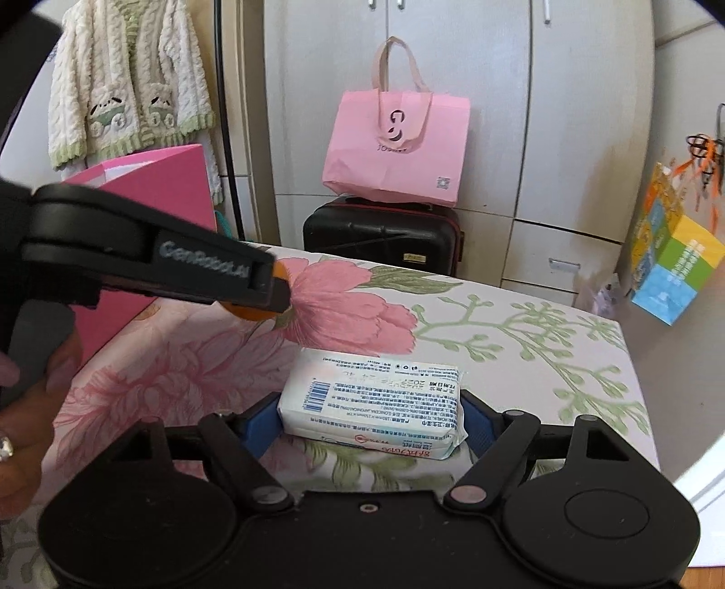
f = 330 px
[request] How much deeper does pixel (240, 348) sit in the image than pixel (157, 256)?
[reply] Depth difference is 13.3 centimetres.
[request] Pixel (119, 455) is how far from pixel (187, 106)?
[reply] My estimate is 112.8 centimetres.
[request] Pixel (604, 249) is how far from the camera?
[reply] I'd estimate 76.6 centimetres.
[request] How far into the scene is pixel (574, 360), counting from the camera?
[reply] Roughly 19.7 centimetres.
[request] Is the camera more than 200 centimetres away from pixel (187, 106)?
[reply] no
[request] What is the Euclidean distance between pixel (157, 256) and pixel (240, 348)?
[reply] 14.0 centimetres
[request] For this image, determine the depth of pixel (119, 455).
[reply] Approximately 6.1 centimetres.
